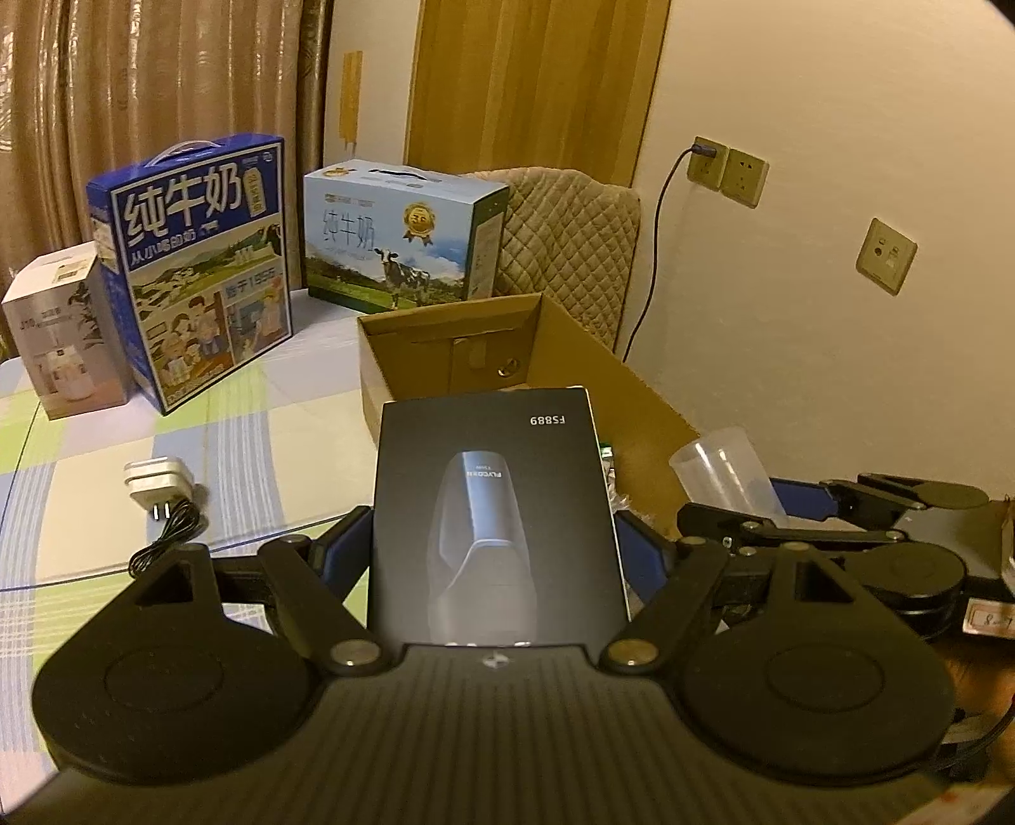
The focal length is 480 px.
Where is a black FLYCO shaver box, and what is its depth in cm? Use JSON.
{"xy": [495, 539], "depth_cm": 13.8}
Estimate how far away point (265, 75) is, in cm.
102.4
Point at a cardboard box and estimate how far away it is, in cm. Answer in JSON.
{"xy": [392, 236], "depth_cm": 59.8}
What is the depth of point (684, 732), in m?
0.043
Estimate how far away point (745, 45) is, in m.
0.574
